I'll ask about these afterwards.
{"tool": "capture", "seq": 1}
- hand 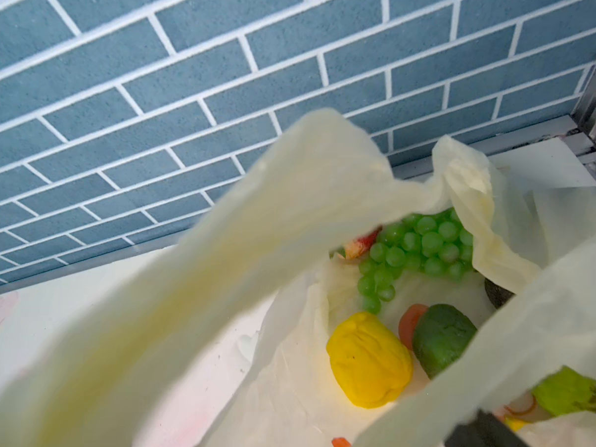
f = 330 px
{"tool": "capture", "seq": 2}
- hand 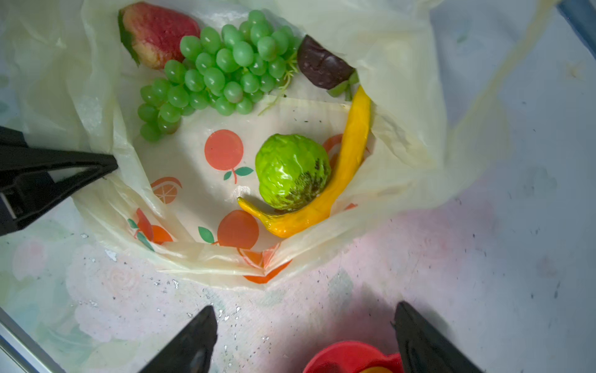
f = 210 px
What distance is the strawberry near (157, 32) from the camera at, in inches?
7.6 inches.
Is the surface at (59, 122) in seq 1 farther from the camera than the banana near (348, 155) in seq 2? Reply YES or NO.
YES.
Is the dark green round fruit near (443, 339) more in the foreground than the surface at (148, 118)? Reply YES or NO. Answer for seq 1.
YES.
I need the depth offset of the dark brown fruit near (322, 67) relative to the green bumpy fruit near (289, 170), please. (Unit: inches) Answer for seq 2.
1.1 inches.
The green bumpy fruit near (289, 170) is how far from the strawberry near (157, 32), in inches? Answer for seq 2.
6.9 inches.
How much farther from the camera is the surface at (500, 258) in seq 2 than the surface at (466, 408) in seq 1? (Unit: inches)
7.0 inches.
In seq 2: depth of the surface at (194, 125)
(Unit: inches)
9.3 inches.
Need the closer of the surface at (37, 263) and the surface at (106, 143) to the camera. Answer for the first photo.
The surface at (106, 143).
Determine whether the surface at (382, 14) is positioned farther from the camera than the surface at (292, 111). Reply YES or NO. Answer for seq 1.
NO.
